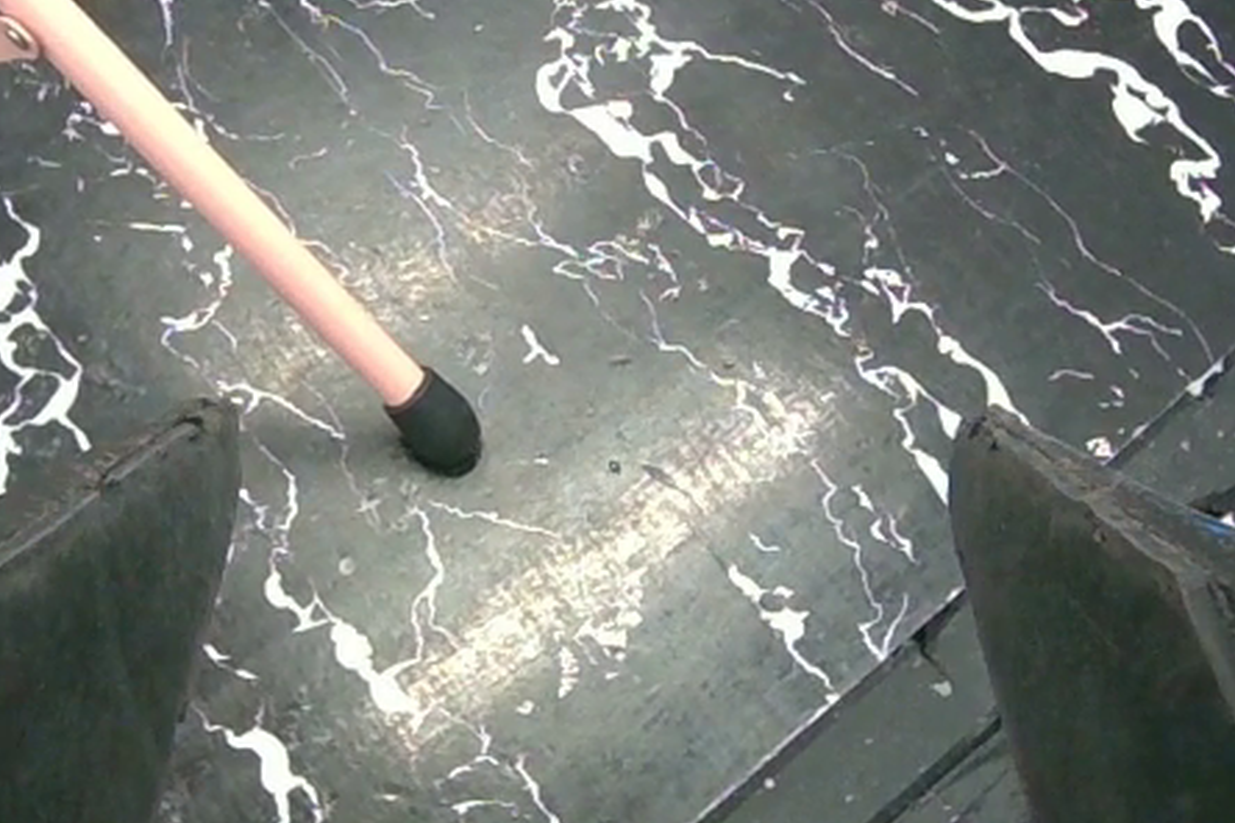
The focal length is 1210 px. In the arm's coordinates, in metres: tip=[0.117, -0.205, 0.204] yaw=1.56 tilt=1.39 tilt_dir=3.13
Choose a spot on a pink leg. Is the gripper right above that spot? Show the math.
Pink leg: at (388, 362)
Where the gripper would land: (571, 716)
Offset right in the picture ≈ -0.051 m
Offset up in the picture ≈ 0.083 m
Picture right, in the arm's axes = (cos(yaw), sin(yaw)) = (cos(1.56), sin(1.56)) = (0.011, 1.000)
Picture up, in the arm's axes = (-sin(yaw), cos(yaw)) = (-1.000, 0.011)
Move = offset right * picture right + offset up * picture up = -0.051 * (0.011, 1.000) + 0.083 * (-1.000, 0.011) = (-0.084, -0.050) m
New position = tip + move = (0.117, -0.205) + (-0.084, -0.050) = (0.033, -0.255) m
Length of the move = sqrt((-0.084)^2 + (-0.050)^2) = 0.098 m
Lined up (within 0.02 m)? 0.098 >= 0.02, so no
